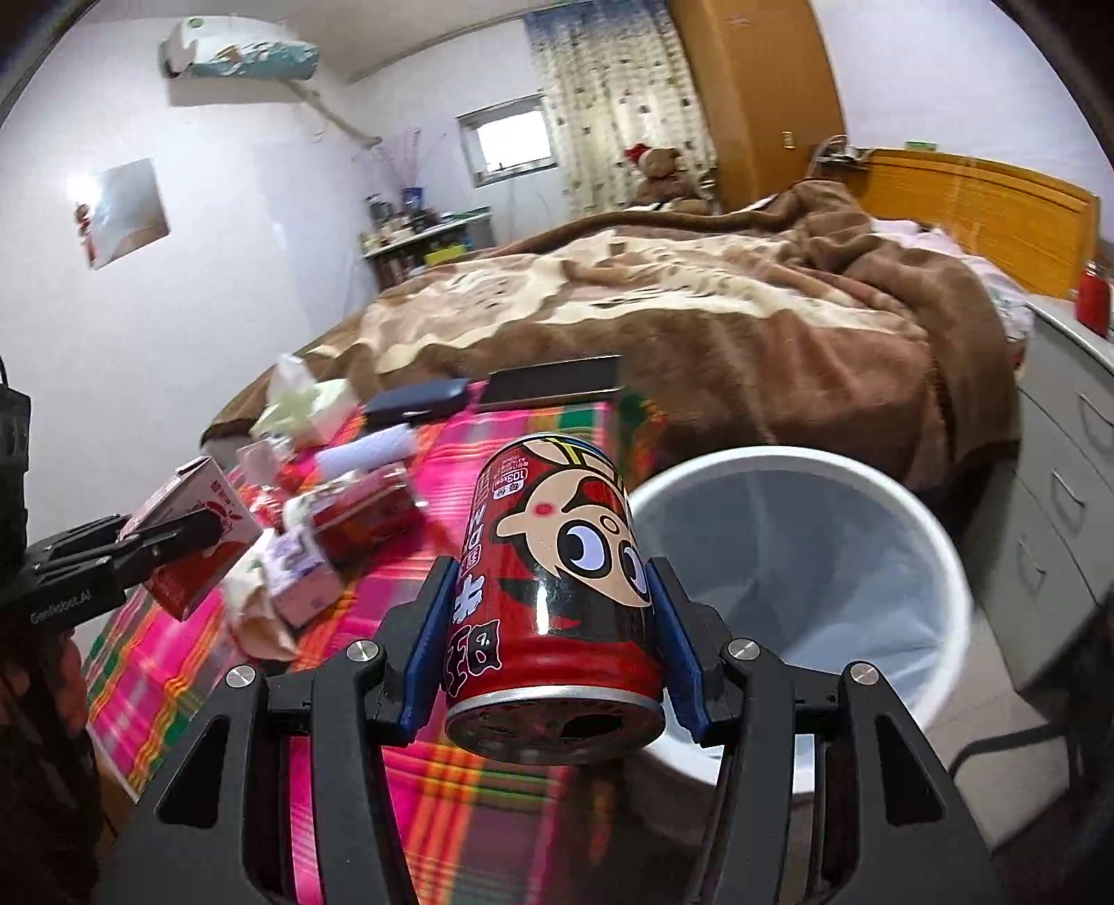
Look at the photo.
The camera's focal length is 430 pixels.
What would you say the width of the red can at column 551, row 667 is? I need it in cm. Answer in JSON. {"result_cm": 4.6}
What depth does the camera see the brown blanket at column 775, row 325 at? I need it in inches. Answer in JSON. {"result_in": 22.0}
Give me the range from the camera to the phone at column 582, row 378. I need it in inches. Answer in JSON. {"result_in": 17.3}
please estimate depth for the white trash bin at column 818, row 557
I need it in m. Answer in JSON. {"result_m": 0.285}
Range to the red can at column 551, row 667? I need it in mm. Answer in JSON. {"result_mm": 76}
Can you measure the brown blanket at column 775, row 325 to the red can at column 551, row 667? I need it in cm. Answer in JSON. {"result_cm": 64.3}
